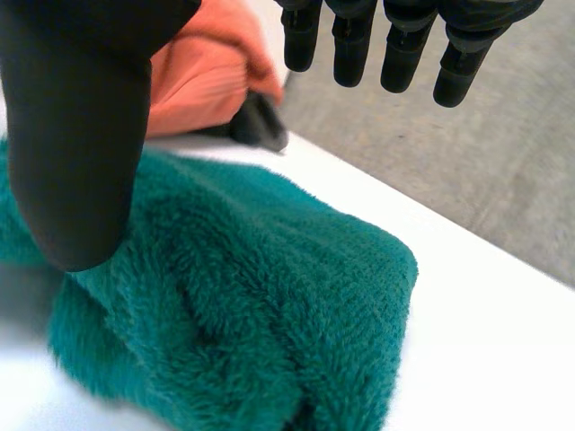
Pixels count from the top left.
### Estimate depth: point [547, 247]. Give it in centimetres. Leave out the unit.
56.6

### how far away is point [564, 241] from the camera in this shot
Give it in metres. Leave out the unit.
0.551

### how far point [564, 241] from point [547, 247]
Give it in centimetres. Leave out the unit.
2.4

